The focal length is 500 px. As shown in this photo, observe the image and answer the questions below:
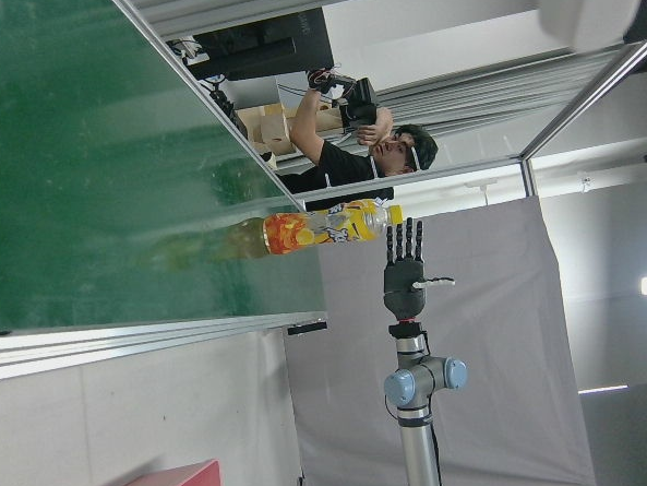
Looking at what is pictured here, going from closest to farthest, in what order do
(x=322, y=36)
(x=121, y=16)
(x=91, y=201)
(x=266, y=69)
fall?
(x=91, y=201) → (x=121, y=16) → (x=322, y=36) → (x=266, y=69)

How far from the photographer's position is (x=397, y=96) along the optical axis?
9.383 ft

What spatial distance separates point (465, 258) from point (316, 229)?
3.212 feet

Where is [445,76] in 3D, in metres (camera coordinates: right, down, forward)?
(0.660, -0.897, 2.740)

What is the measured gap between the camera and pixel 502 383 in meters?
1.615

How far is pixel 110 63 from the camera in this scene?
362 mm

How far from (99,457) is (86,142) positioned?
46.5 cm

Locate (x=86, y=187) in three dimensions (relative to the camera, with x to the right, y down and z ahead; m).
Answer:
(-0.142, -0.033, 0.301)

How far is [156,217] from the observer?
397 millimetres

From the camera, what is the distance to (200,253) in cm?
48.7

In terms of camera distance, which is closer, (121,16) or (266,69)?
(121,16)

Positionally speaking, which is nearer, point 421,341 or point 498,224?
point 421,341

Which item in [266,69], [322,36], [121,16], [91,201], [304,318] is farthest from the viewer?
[266,69]

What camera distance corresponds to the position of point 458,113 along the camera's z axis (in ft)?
9.692

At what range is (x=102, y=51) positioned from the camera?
351 millimetres

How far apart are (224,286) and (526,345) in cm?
134.8

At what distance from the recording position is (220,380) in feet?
3.463

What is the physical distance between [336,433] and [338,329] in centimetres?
33.6

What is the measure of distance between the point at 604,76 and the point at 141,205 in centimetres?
104.4

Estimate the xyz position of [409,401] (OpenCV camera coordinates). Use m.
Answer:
(0.199, 0.366, 1.165)

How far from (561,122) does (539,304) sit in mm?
608

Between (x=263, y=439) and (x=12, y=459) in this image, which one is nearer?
(x=12, y=459)

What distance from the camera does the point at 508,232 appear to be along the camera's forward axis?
1676 millimetres
